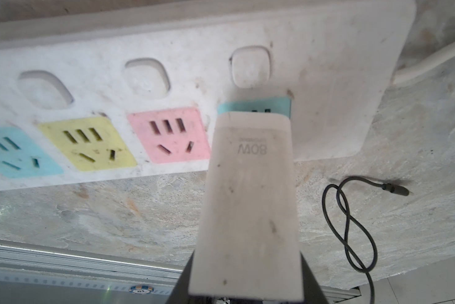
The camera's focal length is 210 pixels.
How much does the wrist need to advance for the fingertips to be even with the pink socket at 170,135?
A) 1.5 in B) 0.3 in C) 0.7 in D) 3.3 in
A
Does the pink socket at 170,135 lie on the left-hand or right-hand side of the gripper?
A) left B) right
A
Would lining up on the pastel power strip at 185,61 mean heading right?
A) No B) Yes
A
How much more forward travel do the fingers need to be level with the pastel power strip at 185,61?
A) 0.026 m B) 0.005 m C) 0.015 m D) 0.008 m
A
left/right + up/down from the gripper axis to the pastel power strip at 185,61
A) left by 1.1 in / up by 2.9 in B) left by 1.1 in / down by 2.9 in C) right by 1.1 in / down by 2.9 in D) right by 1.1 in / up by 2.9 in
A
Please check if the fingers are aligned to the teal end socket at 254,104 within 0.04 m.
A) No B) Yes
A
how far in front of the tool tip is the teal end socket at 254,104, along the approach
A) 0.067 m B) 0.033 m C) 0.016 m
B
